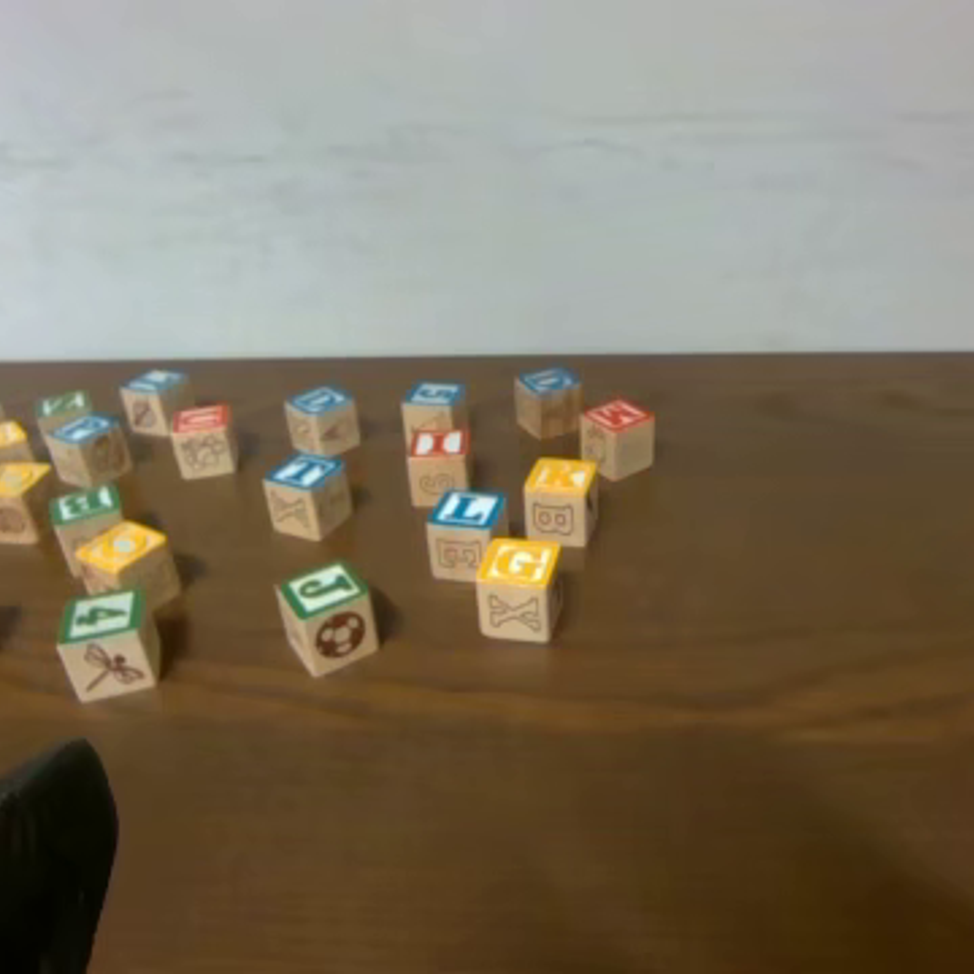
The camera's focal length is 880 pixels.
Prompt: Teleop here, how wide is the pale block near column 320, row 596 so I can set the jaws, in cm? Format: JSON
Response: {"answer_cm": 3.4}

